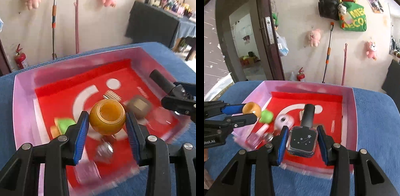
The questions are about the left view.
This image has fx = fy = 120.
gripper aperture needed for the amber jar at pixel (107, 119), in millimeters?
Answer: Roughly 35 mm.
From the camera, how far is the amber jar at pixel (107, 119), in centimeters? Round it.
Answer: It's 11 cm away.
